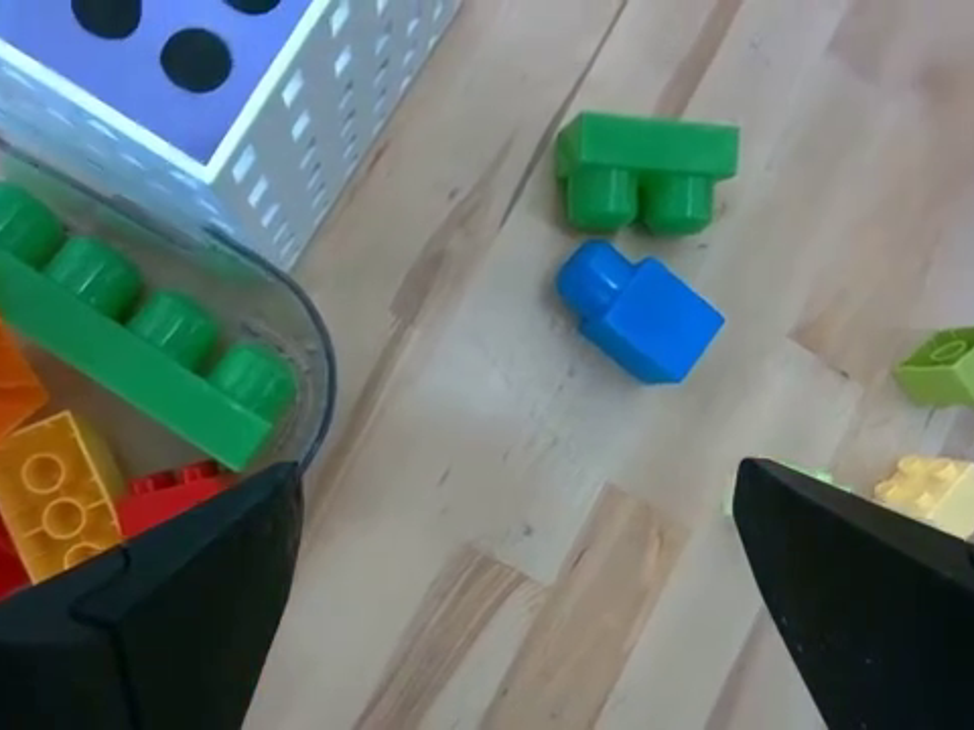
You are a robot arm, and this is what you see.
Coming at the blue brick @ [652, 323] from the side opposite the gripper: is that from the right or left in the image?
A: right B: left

A

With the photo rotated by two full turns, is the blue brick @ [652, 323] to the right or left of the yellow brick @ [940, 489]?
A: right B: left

B

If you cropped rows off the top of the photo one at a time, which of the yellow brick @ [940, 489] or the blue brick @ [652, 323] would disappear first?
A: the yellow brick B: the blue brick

B

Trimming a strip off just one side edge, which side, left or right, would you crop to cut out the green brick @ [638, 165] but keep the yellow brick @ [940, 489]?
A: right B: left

B

